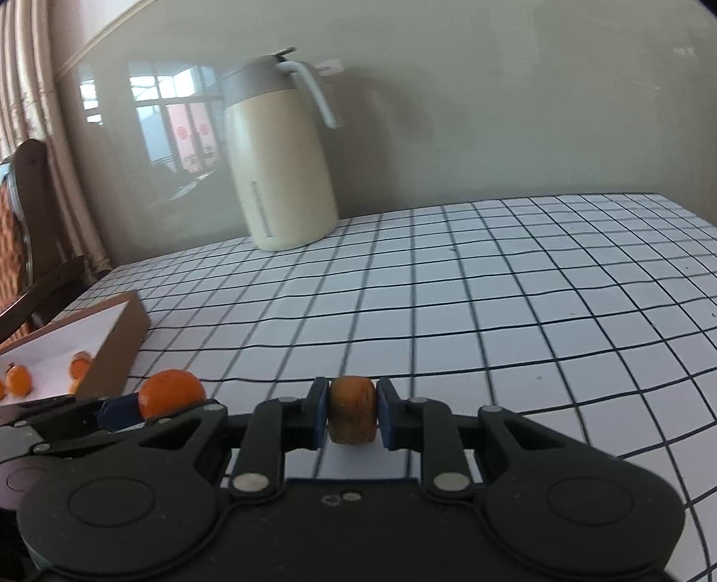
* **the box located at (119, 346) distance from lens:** 261 mm.
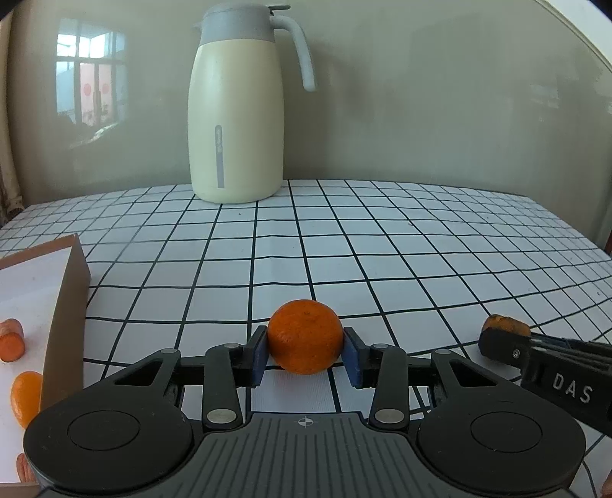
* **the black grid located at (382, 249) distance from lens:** 281 mm.
